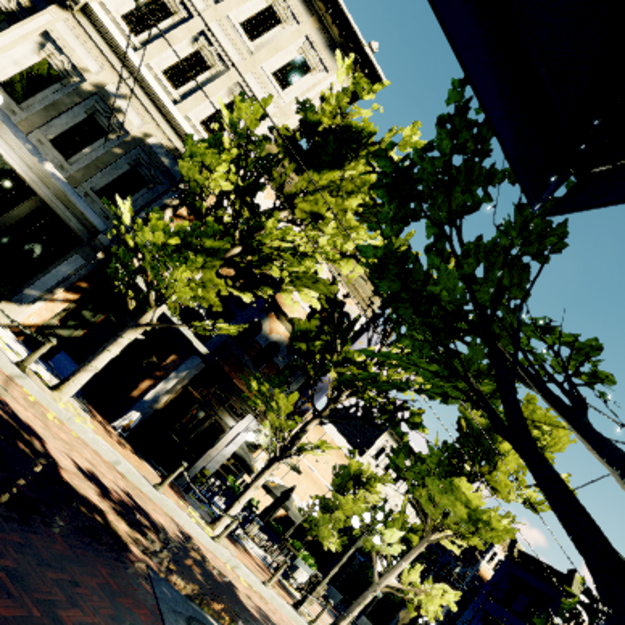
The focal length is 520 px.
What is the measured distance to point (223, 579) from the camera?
34.3ft

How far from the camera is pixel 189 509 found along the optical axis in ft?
44.3

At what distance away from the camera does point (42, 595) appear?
416 cm

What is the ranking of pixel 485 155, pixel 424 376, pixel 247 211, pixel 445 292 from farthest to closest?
pixel 247 211
pixel 424 376
pixel 485 155
pixel 445 292

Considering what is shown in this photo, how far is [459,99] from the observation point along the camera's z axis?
2721 millimetres

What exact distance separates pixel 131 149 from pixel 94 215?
2199mm

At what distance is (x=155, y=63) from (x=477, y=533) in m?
16.8

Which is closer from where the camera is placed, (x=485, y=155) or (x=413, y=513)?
(x=485, y=155)

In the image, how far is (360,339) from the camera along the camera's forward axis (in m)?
19.4

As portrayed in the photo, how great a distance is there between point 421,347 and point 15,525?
4.07 m

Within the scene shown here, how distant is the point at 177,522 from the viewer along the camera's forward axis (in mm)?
11844

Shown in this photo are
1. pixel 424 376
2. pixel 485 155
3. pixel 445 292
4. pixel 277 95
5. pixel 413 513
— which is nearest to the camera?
pixel 445 292

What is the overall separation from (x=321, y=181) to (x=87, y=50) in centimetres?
786

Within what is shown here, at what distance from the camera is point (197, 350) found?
1563 cm

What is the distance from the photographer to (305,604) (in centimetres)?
1434

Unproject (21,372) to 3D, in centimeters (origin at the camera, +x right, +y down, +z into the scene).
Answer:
(-566, 128, 1094)

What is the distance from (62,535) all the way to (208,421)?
1181 centimetres

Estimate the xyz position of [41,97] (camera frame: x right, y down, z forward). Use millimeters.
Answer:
(-6984, -5542, 15206)

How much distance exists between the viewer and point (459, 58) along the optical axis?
177cm

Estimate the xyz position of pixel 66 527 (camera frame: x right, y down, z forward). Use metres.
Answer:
(-2.69, 2.43, 5.91)

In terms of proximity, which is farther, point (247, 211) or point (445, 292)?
point (247, 211)

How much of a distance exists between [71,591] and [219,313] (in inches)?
510

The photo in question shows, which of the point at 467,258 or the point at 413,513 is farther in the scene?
the point at 413,513
